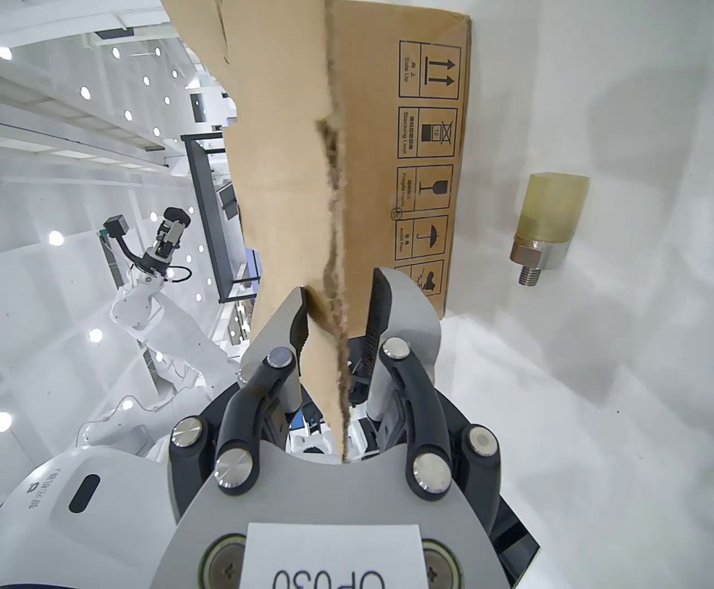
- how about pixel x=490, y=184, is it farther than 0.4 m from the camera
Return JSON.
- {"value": false}
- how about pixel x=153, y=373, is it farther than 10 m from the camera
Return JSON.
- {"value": false}
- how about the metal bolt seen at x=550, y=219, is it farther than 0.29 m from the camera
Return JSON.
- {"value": false}
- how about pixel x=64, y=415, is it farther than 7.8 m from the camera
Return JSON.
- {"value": false}
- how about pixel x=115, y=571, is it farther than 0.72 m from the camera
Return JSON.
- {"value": false}
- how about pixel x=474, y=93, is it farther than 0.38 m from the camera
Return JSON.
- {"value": false}
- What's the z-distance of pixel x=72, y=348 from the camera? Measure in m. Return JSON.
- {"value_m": 3.63}
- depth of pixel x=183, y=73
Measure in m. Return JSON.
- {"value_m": 4.96}
